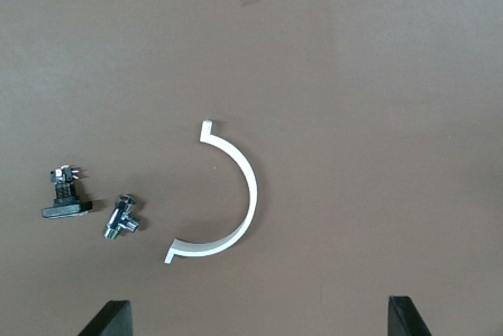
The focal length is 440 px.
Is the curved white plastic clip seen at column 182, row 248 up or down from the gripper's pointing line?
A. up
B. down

B. down

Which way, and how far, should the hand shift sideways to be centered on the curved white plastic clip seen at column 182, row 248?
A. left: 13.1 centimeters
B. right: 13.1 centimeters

A. left: 13.1 centimeters

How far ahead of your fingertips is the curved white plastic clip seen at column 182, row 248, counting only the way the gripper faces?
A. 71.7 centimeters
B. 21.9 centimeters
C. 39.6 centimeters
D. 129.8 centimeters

C. 39.6 centimeters

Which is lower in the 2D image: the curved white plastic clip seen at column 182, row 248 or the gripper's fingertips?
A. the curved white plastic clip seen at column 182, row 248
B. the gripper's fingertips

B. the gripper's fingertips

